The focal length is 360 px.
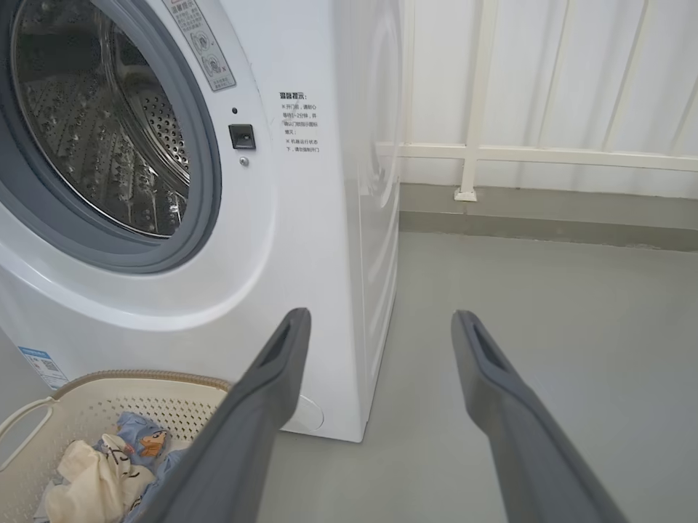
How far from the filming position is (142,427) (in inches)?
20.89

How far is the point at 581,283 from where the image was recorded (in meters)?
0.852

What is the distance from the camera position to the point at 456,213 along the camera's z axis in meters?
1.059

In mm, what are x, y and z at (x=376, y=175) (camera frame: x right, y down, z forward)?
(33, -105, 443)

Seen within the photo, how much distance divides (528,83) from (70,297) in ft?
3.675

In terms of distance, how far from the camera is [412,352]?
69.1cm

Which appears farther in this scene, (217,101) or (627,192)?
(627,192)

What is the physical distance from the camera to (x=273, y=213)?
34.7cm

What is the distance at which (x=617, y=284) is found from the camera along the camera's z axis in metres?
0.838

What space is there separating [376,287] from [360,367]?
0.119 m

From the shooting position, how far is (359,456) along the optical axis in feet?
1.715

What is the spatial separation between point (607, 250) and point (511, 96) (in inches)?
20.01

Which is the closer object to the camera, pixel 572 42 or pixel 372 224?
pixel 372 224

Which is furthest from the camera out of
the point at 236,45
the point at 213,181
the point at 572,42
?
the point at 572,42

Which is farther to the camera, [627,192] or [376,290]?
[627,192]

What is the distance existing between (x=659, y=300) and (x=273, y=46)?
94.8 centimetres

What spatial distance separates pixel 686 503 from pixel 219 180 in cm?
68.8

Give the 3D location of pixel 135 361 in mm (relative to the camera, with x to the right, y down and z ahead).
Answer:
(-299, 140, 520)

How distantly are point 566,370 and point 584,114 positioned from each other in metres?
0.744

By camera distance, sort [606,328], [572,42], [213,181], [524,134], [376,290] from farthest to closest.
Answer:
1. [524,134]
2. [572,42]
3. [606,328]
4. [376,290]
5. [213,181]

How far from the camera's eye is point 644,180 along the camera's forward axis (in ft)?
3.563

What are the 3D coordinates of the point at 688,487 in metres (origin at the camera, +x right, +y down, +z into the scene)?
(0.455, 0.305, 0.443)

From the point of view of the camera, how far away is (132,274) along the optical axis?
1.494 ft
